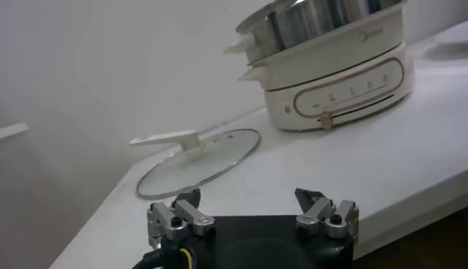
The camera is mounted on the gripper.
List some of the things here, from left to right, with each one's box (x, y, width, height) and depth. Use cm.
1. glass pot lid: [130, 129, 131, 71], 49.2 cm
2. white electric cooker: [225, 0, 188, 130], 36.5 cm
3. stainless steel steamer pot: [236, 0, 169, 64], 36.8 cm

